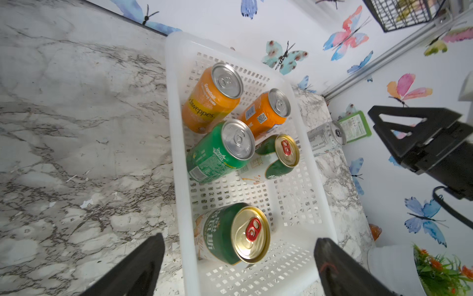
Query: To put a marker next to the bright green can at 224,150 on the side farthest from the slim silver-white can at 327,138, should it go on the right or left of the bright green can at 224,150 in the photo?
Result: left
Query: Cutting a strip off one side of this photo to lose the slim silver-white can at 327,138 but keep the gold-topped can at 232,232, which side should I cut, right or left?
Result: right
